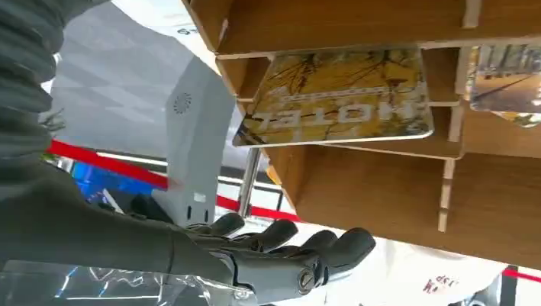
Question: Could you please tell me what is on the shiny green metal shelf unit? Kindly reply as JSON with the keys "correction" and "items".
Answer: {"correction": "The shelf unit is brown and looks wooden, not green metal.", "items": ["picture cards"]}

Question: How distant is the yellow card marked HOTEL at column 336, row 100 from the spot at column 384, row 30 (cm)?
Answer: 3.5 cm

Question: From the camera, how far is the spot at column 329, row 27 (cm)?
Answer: 12.5 cm

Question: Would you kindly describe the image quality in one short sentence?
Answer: The image is fairly soft and low in resolution, with some very bright, washed-out areas.

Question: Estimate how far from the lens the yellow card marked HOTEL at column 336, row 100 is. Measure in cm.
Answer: 9.8 cm

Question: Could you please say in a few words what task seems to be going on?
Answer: Handling picture cards at a wooden shelf

